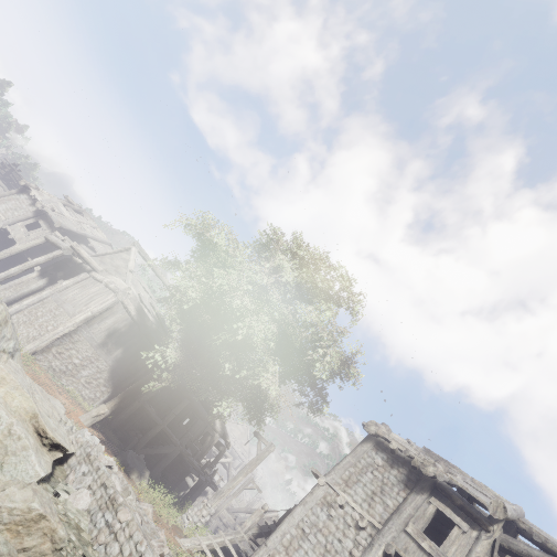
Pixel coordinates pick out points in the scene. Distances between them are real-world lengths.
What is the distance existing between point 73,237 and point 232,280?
2768cm

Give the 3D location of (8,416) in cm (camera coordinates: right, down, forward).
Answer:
(-490, 254, 675)

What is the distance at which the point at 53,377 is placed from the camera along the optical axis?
18399mm

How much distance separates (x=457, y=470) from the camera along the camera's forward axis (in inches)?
657

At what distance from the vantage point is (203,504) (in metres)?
15.1

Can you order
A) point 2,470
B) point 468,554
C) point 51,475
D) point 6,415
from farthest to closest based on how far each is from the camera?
point 468,554 > point 51,475 > point 6,415 > point 2,470

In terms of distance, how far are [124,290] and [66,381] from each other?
547 centimetres

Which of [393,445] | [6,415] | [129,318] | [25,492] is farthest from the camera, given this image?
[129,318]

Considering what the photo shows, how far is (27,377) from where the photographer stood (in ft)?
29.4

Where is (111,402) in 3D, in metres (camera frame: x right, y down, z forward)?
(-7.27, 5.49, 16.00)

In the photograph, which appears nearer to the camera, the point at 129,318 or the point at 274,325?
the point at 274,325

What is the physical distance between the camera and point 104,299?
1978cm

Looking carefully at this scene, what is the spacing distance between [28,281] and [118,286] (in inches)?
346

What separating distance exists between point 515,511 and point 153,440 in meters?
18.8

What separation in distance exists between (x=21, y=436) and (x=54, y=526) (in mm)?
1886

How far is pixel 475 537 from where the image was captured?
1076cm

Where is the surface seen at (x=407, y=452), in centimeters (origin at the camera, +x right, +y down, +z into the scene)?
(485, 653, 1281)

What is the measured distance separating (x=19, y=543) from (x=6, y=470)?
55.9 inches

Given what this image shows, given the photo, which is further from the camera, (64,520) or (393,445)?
(393,445)

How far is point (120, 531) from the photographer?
7608mm

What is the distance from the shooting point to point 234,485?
1565 cm

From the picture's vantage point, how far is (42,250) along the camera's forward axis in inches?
1174

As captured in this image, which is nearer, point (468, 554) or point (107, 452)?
point (468, 554)
